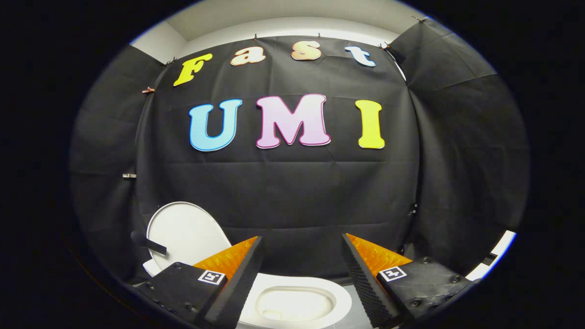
point [376, 161] camera range - 72.3 cm.
estimated depth of point [252, 197] - 71.2 cm.
point [303, 192] distance to camera - 71.5 cm.
point [317, 109] range from camera - 73.6 cm.
point [392, 221] observed depth - 70.5 cm.
lens-to-point [179, 125] distance - 73.2 cm.
depth of point [210, 94] - 74.7 cm.
